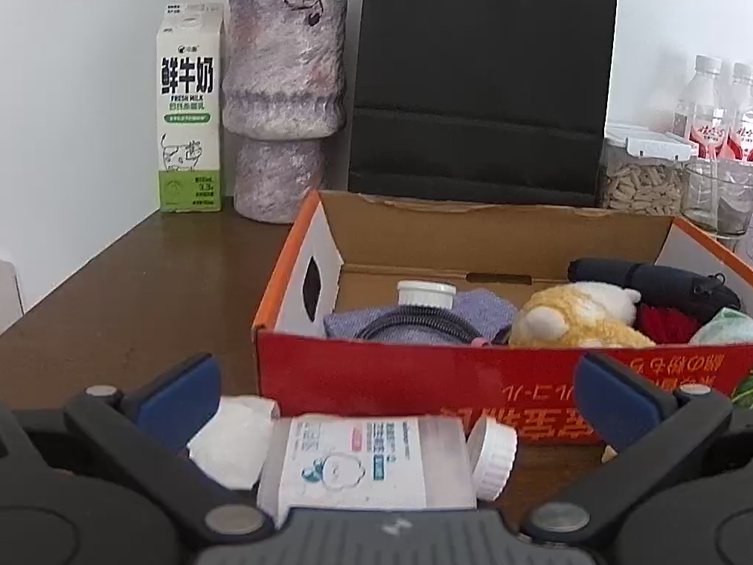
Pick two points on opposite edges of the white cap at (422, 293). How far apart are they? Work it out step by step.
Real span ≈ 3.9 cm
Endpoints: (397, 291), (453, 296)
Apparent span = √((453 − 397)² + (296 − 291)²) = 56 px
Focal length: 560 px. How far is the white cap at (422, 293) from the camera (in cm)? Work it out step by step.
Distance = focal length × real span / apparent span = 560 × 3.9 / 56 = 39.0 cm
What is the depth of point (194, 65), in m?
0.56
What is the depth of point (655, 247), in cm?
48.3
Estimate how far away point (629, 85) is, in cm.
63.8
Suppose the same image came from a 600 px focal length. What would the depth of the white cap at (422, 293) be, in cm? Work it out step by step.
Distance = focal length × real span / apparent span = 600 × 3.9 / 56 = 41.8 cm
